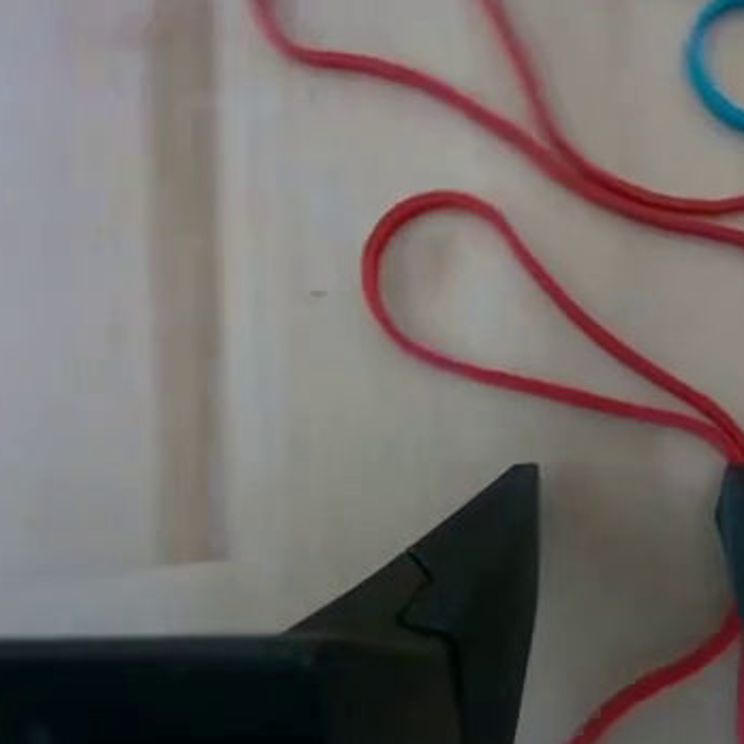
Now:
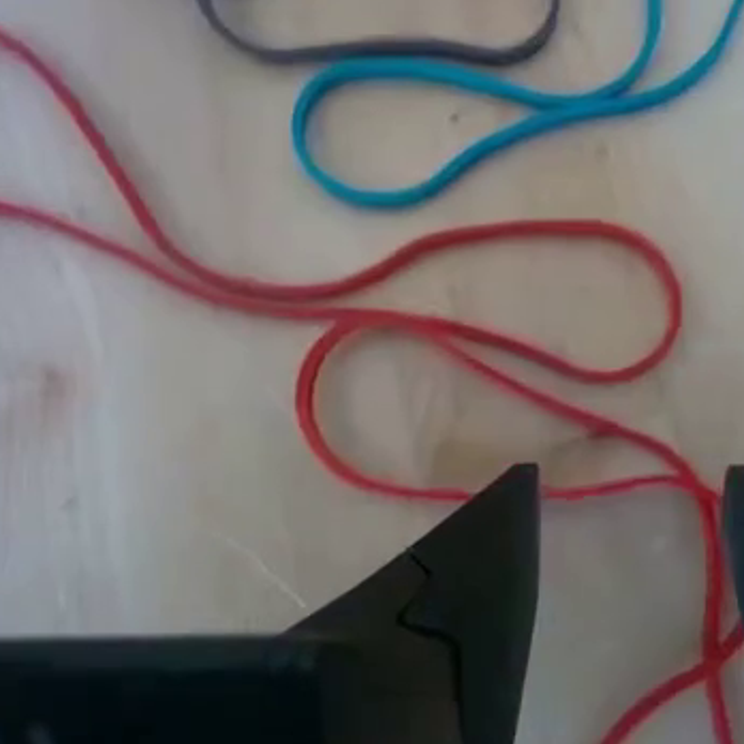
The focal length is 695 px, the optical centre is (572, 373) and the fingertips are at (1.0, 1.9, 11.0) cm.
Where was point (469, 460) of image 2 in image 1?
out of view
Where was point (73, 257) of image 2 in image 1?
[469, 132]
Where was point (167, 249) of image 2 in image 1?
[555, 139]
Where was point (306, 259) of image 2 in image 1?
[683, 174]
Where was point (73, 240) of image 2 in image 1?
[468, 117]
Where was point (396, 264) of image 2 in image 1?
out of view
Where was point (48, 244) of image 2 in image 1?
[447, 117]
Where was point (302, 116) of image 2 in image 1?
[698, 32]
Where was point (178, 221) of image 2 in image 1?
[565, 115]
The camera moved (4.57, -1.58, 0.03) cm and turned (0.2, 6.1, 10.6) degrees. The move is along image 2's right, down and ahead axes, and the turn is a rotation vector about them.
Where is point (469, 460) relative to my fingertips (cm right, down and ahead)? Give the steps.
Same point in image 1: out of view, so can't triangulate
Estimated depth ≈ 11.6 cm
Right of the camera = (x − centre x) × depth ÷ focal length = (469 − 572) × 11.6 ÷ 695 = -1.7 cm
Down from the camera = (y − centre y) × depth ÷ focal length = (460 − 373) × 11.6 ÷ 695 = 1.5 cm
From the fingertips = (right, down, depth) − fingertips = (-1.7, 1.5, 11.6) − (1.0, 1.9, 11.0) = (-2.7, -0.4, 0.6) cm
Is that point where the fingertips would close? maybe
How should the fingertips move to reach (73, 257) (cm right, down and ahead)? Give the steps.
Same point in image 1: (469, 132)
Lens distortion: small
Corrected for the turn = (469, 132) rotated by (-0.2, -6.1, -10.6) degrees = (349, 159)
Disparity in x = 349 − 73 = 276 px
Pixels from centre = 349 − 572 = -223 px
Depth = (focal length × move right − pixels from centre × move ahead) ÷ disparity = (695 × 4.57 − (-223) × 0.03) ÷ 276 = (3176.15 − (-6.69)) ÷ 276 = 3182.84 ÷ 276 = 11.5 cm
Right of the camera = (x − centre x) × depth ÷ focal length = (73 − 572) × 11.5 ÷ 695 = -8.3 cm
Down from the camera = (y − centre y) × depth ÷ focal length = (257 − 373) × 11.5 ÷ 695 = -1.9 cm
From the fingertips = (right, down, depth) − fingertips = (-8.3, -1.9, 11.5) − (1.0, 1.9, 11.0) = (-9.3, -3.8, 0.5) cm
Is that point where the fingertips would close? no
